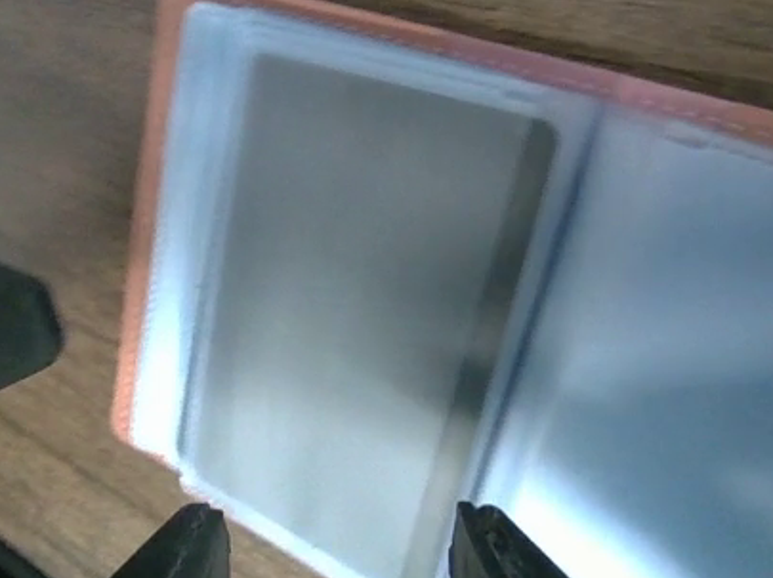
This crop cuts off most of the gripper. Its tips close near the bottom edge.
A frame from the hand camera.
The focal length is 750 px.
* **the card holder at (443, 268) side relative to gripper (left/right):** right
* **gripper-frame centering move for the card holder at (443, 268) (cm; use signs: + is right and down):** [1.5, -2.6]
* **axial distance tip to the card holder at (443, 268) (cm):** 3.1
